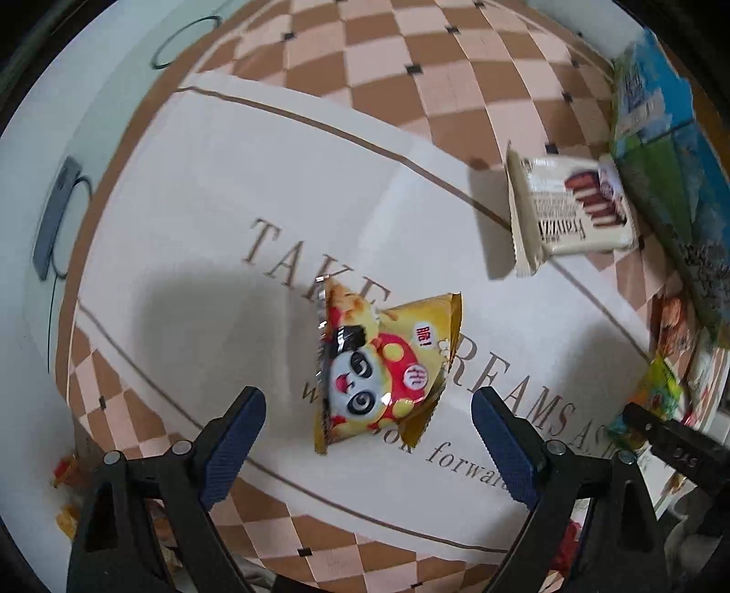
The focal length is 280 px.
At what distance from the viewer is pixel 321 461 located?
0.169 meters

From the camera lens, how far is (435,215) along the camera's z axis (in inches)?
6.23

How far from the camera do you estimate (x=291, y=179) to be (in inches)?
6.18

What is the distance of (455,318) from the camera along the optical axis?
0.490ft

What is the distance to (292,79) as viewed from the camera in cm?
15.1

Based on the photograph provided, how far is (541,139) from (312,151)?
170 millimetres

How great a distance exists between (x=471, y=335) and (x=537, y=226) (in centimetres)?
7.8

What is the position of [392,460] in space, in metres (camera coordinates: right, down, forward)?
(0.017, 0.099, 0.167)

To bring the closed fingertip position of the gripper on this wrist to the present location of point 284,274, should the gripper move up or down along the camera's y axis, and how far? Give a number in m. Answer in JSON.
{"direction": "up", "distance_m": 0.056}

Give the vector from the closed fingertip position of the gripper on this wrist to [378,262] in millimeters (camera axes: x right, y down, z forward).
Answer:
(7, -62, 30)

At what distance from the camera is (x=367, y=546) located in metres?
0.177

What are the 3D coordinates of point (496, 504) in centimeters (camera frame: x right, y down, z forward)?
(10.5, 15.8, 17.0)

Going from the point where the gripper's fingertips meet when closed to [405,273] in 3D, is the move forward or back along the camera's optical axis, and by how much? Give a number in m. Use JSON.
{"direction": "forward", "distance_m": 0.030}

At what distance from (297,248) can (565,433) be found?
9.47 inches

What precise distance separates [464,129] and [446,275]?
0.105m

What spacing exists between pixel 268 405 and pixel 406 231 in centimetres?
13.8

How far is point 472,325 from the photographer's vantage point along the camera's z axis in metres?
0.163

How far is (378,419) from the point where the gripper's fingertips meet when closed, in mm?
21

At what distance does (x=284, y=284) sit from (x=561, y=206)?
177 mm

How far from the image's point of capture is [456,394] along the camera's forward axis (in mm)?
165

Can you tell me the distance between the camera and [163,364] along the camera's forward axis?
0.553ft

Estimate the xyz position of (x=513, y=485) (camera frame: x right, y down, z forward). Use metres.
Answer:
(0.046, 0.054, 0.066)
